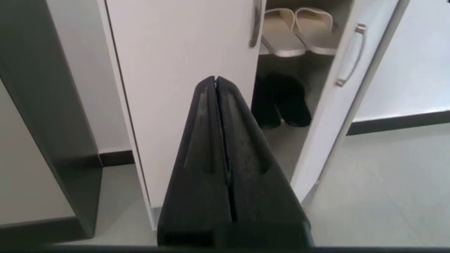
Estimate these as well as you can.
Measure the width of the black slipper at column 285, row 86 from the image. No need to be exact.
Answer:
8 cm
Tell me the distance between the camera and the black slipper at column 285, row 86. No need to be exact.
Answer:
75 cm
